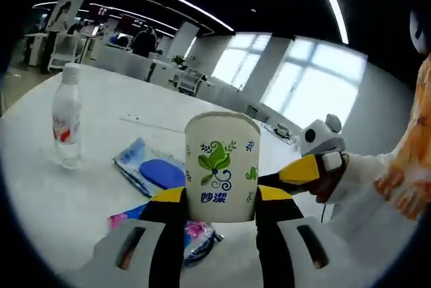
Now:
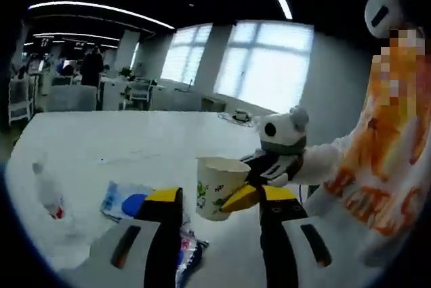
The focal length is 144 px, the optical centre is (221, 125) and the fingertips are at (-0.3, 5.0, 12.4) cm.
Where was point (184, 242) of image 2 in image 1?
[199, 227]
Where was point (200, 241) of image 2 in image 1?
[215, 233]
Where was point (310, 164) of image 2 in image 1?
[353, 169]
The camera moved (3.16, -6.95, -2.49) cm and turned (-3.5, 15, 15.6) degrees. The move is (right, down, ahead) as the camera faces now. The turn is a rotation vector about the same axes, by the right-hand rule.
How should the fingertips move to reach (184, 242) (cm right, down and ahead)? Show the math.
In image 1: (199, 227)
Lens distortion: too large to triangulate
Depth by eye ≈ 19.3 cm
Right of the camera ≈ -6.8 cm
Down from the camera ≈ 21.7 cm
Offset = (right, down, depth) - fingertips = (-6.8, 21.7, 19.3) - (-0.3, 5.0, 12.4) = (-6.5, 16.7, 6.9) cm
Between the fingers? no
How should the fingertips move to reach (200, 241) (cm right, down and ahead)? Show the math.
In image 1: (215, 233)
Lens distortion: too large to triangulate
Depth by eye ≈ 22.1 cm
Right of the camera ≈ -4.3 cm
Down from the camera ≈ 23.8 cm
Offset = (right, down, depth) - fingertips = (-4.3, 23.8, 22.1) - (-0.3, 5.0, 12.4) = (-4.0, 18.8, 9.7) cm
Between the fingers? no
